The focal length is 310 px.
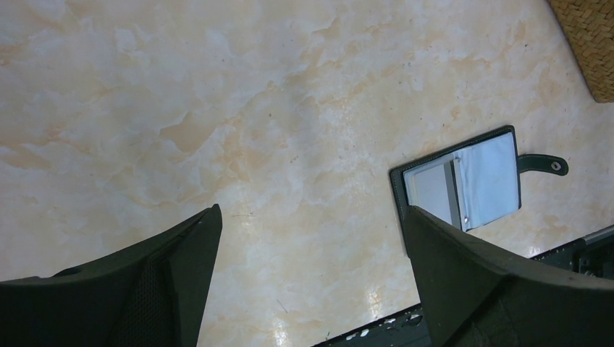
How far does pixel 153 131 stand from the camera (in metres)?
0.246

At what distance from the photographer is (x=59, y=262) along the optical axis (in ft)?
0.803

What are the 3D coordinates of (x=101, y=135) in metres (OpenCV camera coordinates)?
(-0.160, -0.029, 0.236)

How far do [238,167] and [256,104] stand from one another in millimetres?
56

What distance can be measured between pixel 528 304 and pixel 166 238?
0.327 feet

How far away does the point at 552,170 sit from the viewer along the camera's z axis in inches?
13.40

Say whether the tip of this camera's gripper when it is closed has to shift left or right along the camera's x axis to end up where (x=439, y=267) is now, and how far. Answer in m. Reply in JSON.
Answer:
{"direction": "right", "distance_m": 0.044}

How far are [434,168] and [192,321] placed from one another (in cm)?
27.1

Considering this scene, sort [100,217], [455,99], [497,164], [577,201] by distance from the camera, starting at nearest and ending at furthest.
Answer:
[100,217] → [455,99] → [497,164] → [577,201]

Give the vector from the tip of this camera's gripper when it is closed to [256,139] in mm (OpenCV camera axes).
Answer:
(-48, -48, 121)

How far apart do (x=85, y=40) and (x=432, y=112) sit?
0.301 metres

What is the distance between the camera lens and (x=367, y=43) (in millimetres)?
282

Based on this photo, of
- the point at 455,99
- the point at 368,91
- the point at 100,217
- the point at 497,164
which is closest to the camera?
the point at 100,217

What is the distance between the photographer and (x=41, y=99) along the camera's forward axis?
221 millimetres

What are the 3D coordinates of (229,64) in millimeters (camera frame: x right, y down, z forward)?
(-67, -88, 252)

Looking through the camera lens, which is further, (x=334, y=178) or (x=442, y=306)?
(x=334, y=178)

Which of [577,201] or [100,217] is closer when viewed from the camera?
[100,217]

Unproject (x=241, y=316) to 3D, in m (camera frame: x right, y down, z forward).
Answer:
(-0.068, 0.137, 0.299)

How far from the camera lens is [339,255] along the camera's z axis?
0.317m

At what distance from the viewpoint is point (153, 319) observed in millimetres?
86

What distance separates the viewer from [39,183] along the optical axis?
0.756 ft

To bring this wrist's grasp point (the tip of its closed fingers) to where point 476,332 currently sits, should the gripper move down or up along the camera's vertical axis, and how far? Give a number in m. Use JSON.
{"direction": "down", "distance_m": 0.024}

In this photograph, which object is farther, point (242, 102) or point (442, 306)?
point (242, 102)

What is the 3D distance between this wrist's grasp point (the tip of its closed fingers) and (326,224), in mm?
161

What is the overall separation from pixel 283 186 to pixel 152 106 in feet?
0.410

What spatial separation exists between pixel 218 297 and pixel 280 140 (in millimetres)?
156

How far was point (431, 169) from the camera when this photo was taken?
31.7cm
